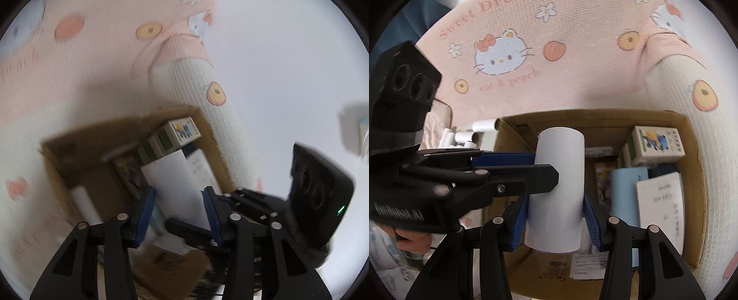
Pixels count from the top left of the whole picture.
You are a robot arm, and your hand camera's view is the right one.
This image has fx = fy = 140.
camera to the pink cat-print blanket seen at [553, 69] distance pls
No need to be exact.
35 cm

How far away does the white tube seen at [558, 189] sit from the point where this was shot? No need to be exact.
10 cm

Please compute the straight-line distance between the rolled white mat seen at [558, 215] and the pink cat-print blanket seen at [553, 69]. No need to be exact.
39 cm

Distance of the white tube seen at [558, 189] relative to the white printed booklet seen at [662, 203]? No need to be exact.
15 cm

